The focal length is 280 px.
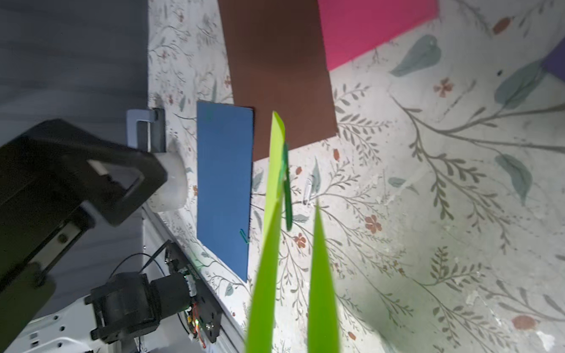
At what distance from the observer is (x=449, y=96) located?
0.566 feet

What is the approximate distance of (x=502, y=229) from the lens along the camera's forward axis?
15.5cm

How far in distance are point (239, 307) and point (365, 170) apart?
277 millimetres

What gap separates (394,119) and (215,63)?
269mm

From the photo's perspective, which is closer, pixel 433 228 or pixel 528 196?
pixel 528 196

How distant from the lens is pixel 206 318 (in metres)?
0.46

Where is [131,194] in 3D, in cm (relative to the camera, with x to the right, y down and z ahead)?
(-8.8, 1.0, 16.8)

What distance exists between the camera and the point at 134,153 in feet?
0.50

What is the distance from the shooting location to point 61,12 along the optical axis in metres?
0.53

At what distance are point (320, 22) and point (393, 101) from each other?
0.10 metres

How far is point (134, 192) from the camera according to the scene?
167mm

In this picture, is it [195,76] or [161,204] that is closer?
[195,76]

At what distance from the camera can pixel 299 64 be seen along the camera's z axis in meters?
0.27

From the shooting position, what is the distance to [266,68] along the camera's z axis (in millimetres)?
303

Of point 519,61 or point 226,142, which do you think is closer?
point 519,61

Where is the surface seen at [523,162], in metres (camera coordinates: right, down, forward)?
(0.128, -0.007, 0.147)

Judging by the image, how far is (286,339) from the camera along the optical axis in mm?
317

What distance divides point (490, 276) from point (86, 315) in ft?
1.57

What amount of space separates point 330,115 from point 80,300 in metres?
0.43

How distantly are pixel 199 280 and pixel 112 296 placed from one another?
0.409 ft

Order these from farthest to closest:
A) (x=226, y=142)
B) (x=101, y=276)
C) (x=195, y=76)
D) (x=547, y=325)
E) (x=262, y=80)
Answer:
(x=101, y=276) → (x=195, y=76) → (x=226, y=142) → (x=262, y=80) → (x=547, y=325)

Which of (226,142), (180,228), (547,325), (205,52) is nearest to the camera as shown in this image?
(547,325)

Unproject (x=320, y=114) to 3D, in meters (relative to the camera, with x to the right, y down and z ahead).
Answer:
(0.034, -0.050, 0.253)
